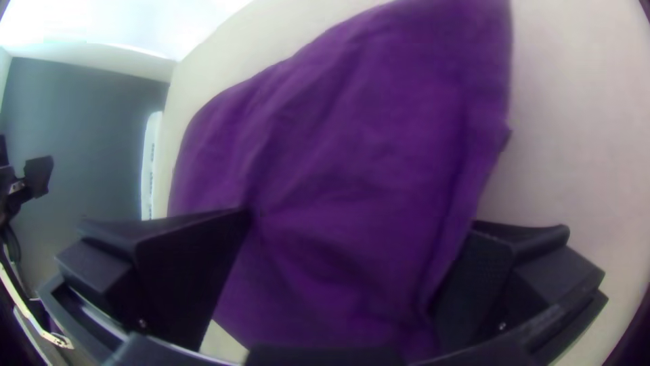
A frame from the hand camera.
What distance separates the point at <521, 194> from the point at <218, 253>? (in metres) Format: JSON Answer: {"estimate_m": 0.13}
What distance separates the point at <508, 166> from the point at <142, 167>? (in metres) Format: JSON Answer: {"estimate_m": 1.12}
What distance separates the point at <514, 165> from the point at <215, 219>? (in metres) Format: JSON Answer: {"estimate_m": 0.13}
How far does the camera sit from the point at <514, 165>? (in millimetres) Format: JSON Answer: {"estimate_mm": 78}
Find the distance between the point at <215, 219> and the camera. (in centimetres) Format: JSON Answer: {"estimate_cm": 8}
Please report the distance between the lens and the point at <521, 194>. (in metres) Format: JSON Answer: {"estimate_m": 0.07}
